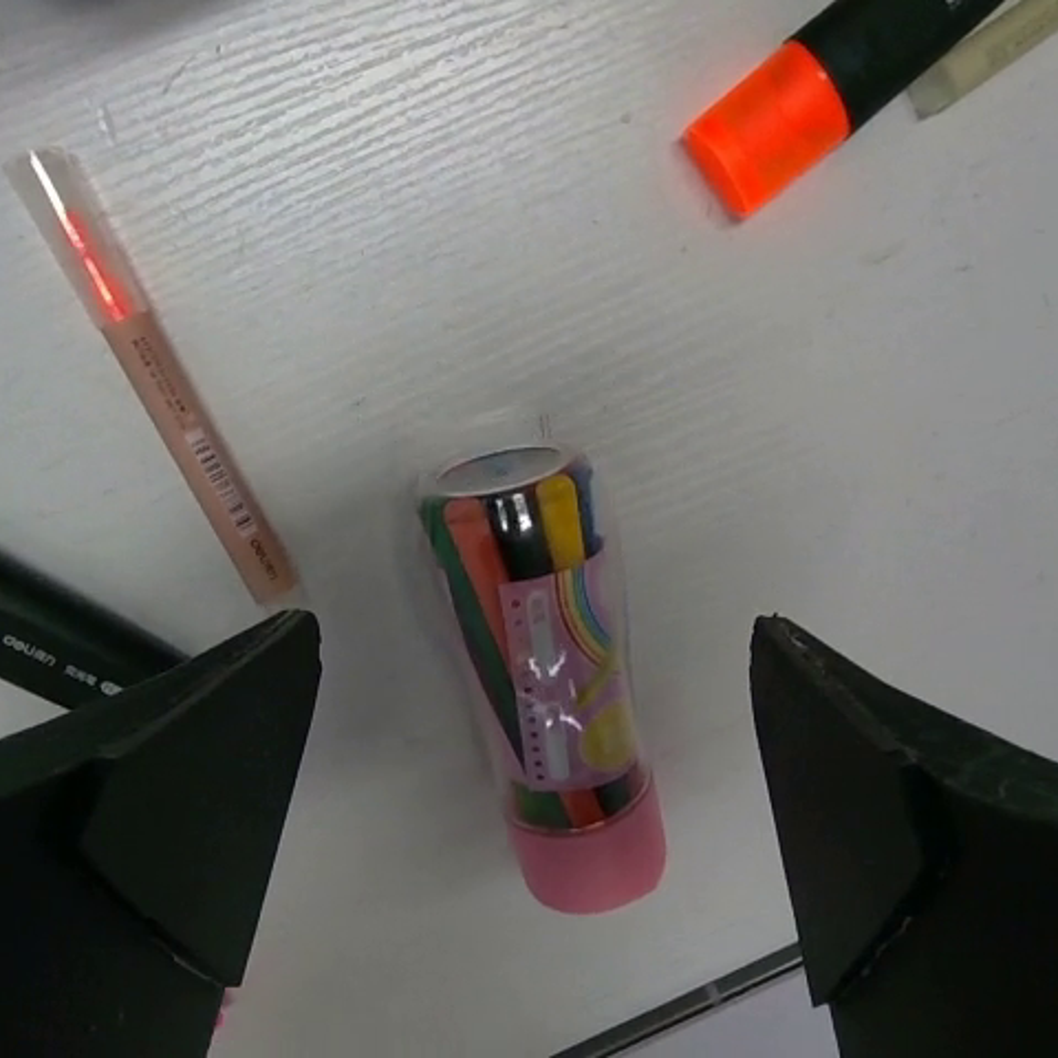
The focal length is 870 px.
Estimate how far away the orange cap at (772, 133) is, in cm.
21.1
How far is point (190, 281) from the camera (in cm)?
20.4
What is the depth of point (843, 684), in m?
0.108
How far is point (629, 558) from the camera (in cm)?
24.6
